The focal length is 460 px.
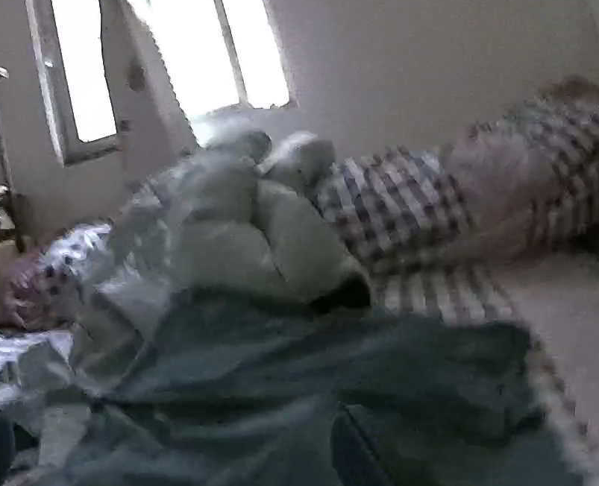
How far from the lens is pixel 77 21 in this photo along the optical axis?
1.595 meters

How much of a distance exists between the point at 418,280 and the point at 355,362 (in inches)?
21.25

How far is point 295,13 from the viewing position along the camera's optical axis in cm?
142.4

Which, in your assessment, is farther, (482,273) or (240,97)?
(240,97)

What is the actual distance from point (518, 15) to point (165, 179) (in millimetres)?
1302

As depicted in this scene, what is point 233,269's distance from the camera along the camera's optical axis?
0.730 m

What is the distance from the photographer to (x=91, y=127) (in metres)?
1.675

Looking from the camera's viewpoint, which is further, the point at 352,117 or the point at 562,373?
the point at 352,117

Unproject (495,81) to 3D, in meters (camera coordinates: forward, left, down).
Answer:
(1.369, -0.680, -0.531)

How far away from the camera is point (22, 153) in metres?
1.656

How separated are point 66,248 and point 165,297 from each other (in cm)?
62.2

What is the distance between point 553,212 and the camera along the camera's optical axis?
0.950 metres

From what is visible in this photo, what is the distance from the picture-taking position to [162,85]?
148.1 cm

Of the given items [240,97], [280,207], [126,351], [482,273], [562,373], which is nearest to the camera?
[562,373]

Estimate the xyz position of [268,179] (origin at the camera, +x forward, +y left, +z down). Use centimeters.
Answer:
(100.0, 6.4, -13.8)

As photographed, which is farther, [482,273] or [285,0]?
[285,0]

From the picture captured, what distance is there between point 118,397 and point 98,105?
4.919ft

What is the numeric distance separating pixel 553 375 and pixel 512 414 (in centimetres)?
13.8

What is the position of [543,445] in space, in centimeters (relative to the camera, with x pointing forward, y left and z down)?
(37.6, -25.4, 18.2)

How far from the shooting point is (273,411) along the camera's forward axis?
0.428 m

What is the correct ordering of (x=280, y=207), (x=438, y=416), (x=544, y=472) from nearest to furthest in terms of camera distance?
(x=544, y=472), (x=438, y=416), (x=280, y=207)

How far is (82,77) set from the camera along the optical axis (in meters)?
1.641

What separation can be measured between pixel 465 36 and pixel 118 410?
57.95 inches
